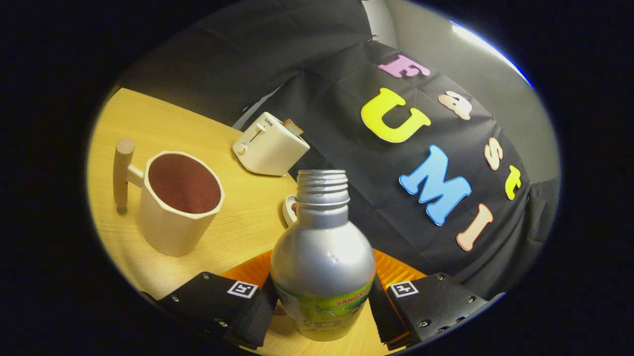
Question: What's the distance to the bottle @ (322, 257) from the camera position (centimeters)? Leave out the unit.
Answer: 7

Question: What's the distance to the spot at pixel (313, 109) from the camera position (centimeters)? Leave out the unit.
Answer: 77

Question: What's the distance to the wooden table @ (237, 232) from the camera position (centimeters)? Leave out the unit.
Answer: 25

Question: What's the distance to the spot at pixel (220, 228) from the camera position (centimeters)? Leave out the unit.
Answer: 23

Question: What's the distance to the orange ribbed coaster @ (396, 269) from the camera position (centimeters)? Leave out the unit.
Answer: 9

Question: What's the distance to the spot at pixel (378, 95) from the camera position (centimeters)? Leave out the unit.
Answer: 70

